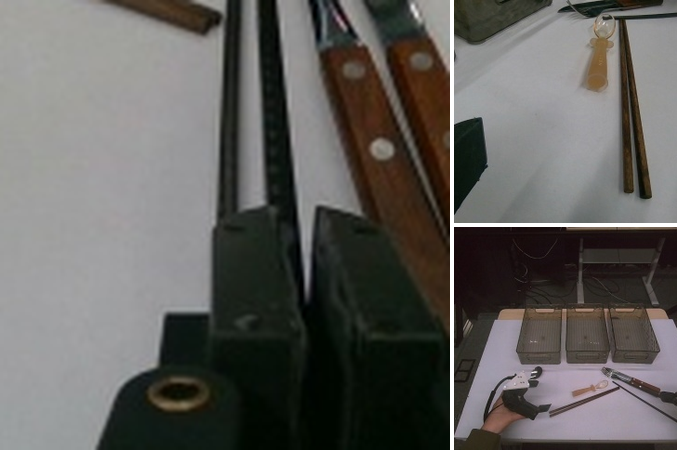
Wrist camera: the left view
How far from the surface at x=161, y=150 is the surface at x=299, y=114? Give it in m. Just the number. 0.037
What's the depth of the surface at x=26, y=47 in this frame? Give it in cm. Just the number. 22.3
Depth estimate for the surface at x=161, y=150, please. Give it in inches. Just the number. 7.8
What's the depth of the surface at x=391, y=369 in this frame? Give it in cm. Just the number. 7.3
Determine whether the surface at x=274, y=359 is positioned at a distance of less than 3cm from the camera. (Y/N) N.
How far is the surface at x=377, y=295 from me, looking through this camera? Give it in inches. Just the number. 3.1
